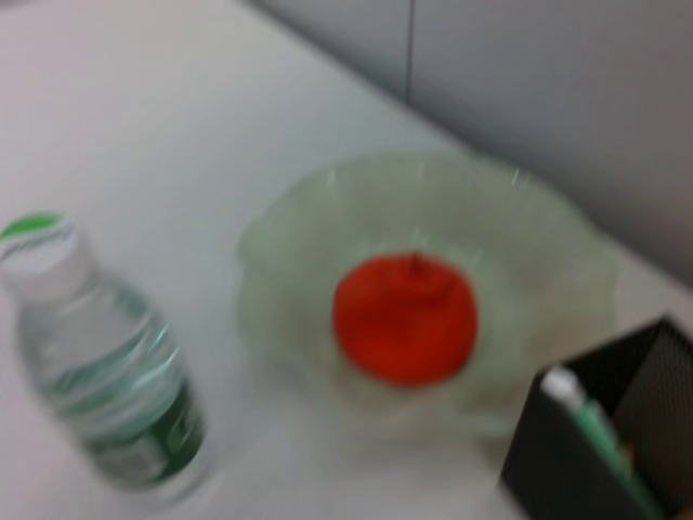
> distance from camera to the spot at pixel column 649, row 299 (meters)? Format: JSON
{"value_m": 0.419}
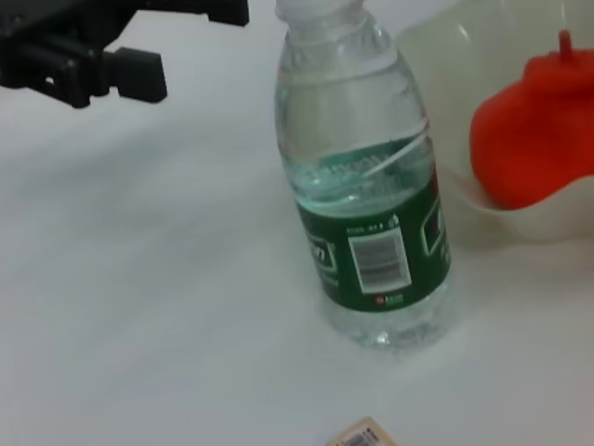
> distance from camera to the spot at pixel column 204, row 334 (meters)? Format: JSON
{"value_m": 0.418}
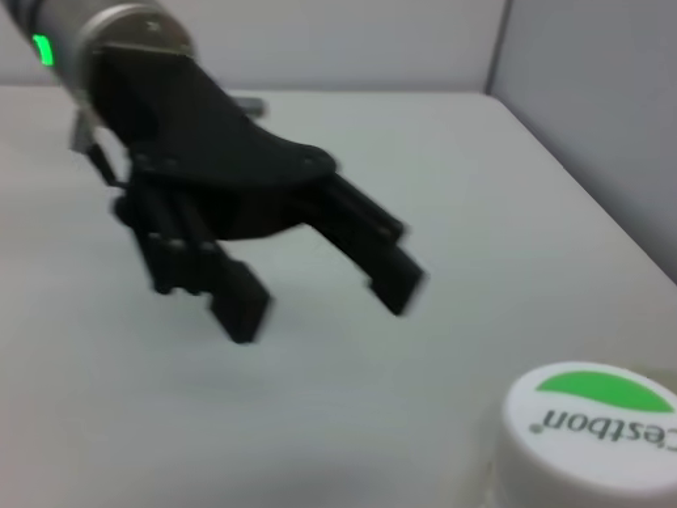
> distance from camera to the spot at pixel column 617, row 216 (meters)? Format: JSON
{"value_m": 0.702}
